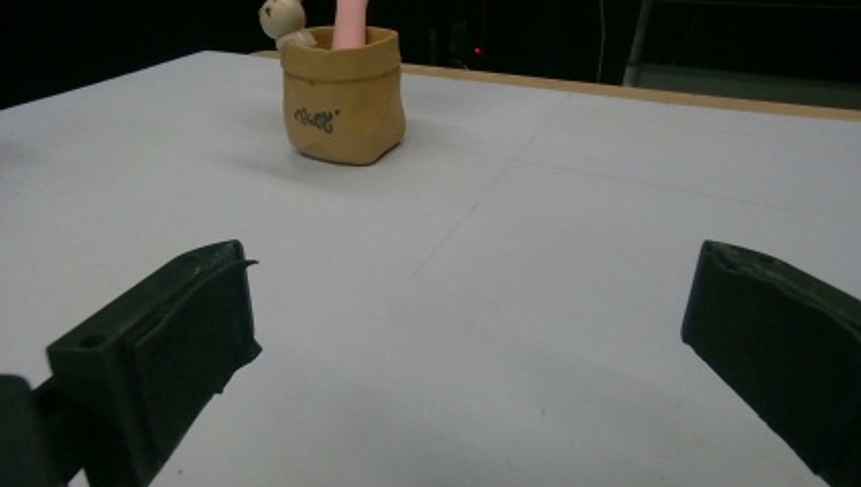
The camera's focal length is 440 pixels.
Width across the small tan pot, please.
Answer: 76 millimetres
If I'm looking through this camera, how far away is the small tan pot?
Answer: 271 millimetres
